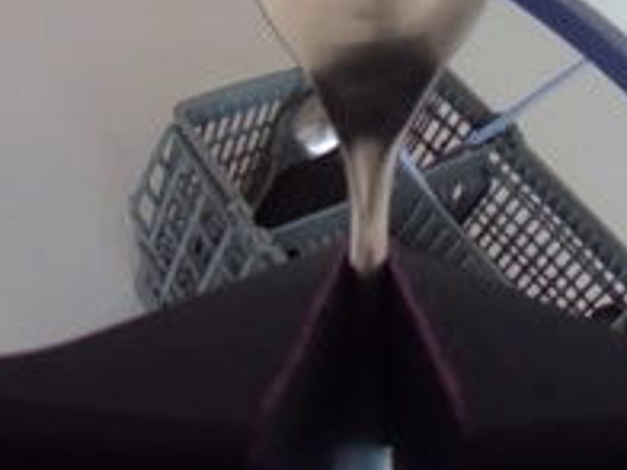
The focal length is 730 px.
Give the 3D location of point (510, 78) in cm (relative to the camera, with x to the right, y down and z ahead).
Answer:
(16.8, -13.1, 59.6)

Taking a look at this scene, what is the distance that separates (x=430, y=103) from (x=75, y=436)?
32.4 centimetres

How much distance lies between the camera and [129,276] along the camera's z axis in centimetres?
35.2

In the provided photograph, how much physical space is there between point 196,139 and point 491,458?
228mm

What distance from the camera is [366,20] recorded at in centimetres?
9.5

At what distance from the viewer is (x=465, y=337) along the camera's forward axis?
67 millimetres

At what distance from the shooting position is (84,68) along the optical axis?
42.7 cm

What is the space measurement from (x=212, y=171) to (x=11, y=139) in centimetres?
17.9

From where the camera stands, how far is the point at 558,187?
31.4cm

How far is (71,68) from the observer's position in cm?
42.3

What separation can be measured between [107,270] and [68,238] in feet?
0.085

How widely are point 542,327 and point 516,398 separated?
16mm

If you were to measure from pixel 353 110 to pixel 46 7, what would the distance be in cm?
41.5

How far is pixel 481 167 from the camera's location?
1.101 ft

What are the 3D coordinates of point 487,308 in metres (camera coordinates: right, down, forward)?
(0.018, 0.008, 0.073)

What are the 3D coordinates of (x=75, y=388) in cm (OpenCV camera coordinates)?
(-1.7, 1.2, 5.1)

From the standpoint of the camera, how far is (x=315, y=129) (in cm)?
29.6

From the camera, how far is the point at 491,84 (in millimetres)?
579
